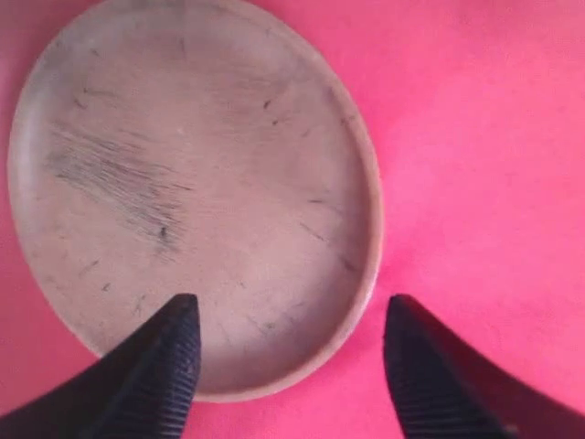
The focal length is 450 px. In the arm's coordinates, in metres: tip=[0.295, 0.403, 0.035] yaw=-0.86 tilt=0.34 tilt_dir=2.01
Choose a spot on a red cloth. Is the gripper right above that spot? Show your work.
Red cloth: at (466, 87)
Going straight down, the gripper lands at: (332, 267)
Error right in the picture ≈ 0.038 m
Error up in the picture ≈ 0.062 m
Picture right, in the arm's axes = (cos(yaw), sin(yaw)) = (cos(-0.86), sin(-0.86)) = (0.652, -0.758)
Picture up, in the arm's axes = (-sin(yaw), cos(yaw)) = (0.758, 0.652)
Move = error right * picture right + error up * picture up = 0.038 * (0.652, -0.758) + 0.062 * (0.758, 0.652) = (0.072, 0.012) m
New position = tip + move = (0.295, 0.403) + (0.072, 0.012) = (0.367, 0.415) m
Length of the move = sqrt(0.072^2 + 0.012^2) = 0.073 m
Lined up (within 0.02 m)? 0.073 >= 0.02, so no
